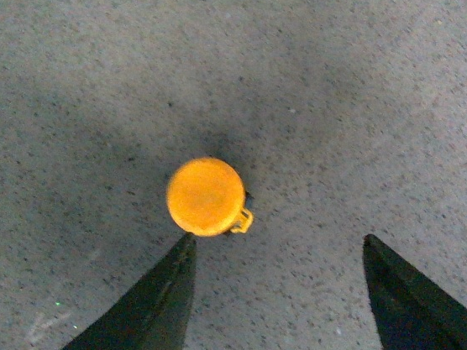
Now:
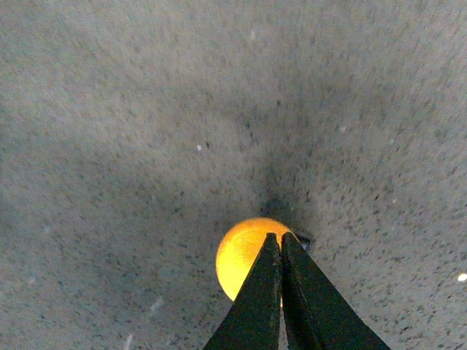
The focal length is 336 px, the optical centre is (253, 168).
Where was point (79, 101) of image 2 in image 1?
[45, 42]
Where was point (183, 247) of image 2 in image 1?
[131, 193]
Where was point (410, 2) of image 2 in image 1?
[364, 16]
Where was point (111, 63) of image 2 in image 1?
[86, 12]
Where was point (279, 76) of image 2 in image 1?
[245, 56]
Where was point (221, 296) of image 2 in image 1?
[160, 243]
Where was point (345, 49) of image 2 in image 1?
[306, 44]
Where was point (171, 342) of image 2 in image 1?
[104, 281]
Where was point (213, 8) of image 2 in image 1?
out of view
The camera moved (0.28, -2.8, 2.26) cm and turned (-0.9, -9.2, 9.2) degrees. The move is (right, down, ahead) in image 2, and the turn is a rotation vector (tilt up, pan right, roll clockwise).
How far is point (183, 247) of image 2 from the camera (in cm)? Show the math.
Same point in image 1: (131, 193)
Lens distortion: small
With the camera's turn undone = (131, 193) rotated by (0.9, 9.2, -9.2) degrees = (194, 201)
Parallax in y = 201 − 247 = -46 px
Pixels from centre = 201 − 168 = 33 px
Depth = (focal length × move down − pixels from centre × move ahead) ÷ parallax = (336 × (-2.8) − 33 × 2.26) ÷ (-46) = (-940.8 − 74.58) ÷ (-46) = -1015.38 ÷ (-46) = 22.1 cm
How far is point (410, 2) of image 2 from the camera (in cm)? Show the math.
Same point in image 1: (364, 16)
Lens distortion: small
With the camera's turn undone = (364, 16) rotated by (0.9, 9.2, -9.2) degrees = (400, -22)
Parallax in y = -22 − 2 = -24 px
Pixels from centre = -22 − 168 = -190 px
Depth = (focal length × move down − pixels from centre × move ahead) ÷ parallax = (336 × (-2.8) − (-190) × 2.26) ÷ (-24) = (-940.8 − (-429.4)) ÷ (-24) = -511.4 ÷ (-24) = 21.3 cm
